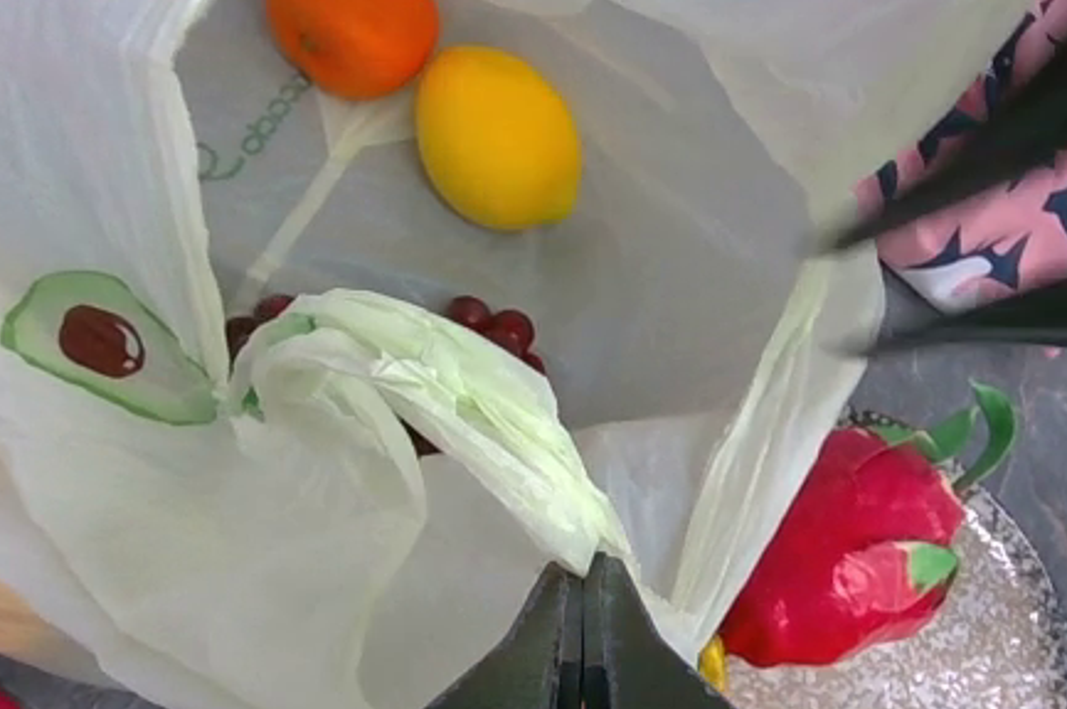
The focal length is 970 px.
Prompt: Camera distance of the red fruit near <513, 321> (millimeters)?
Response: The red fruit near <513, 321> sits about 402 mm away.

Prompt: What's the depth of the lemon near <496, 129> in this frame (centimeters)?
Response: It's roughly 41.3 cm from the lens.

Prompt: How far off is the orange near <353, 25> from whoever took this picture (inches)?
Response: Roughly 15.6 in.

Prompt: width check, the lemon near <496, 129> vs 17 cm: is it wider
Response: No

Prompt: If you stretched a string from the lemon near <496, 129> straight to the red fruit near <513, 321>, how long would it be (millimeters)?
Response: Just about 85 mm.

